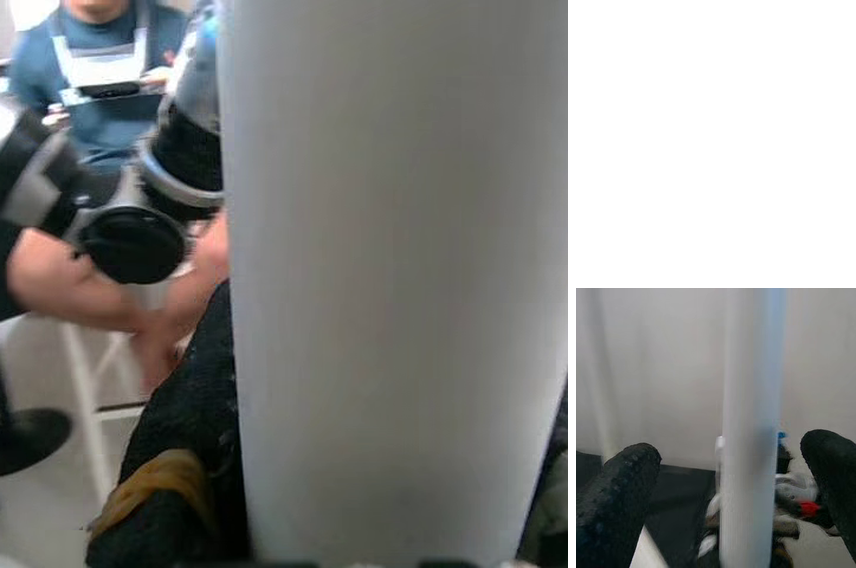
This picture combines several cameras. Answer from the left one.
Prompt: From where this photo was taken, how far away is the spot at <300, 239>?
Response: 4.7 cm

Prompt: Looking at this photo, is the spot at <201, 183> farther from the camera than the spot at <194, 380>?
Response: yes

Prompt: The spot at <155, 548>: more than 3 cm from the lens or not?
Response: yes

Prompt: I want to know how far the spot at <196, 218> is from the camera.
Response: 30.4 cm

